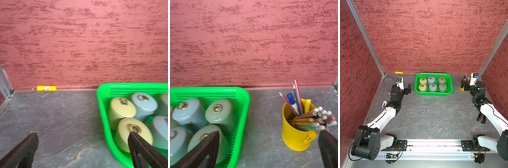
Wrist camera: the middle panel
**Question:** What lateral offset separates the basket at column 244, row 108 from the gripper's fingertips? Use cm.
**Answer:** left: 7 cm

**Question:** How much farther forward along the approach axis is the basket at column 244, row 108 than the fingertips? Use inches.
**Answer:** 7 in

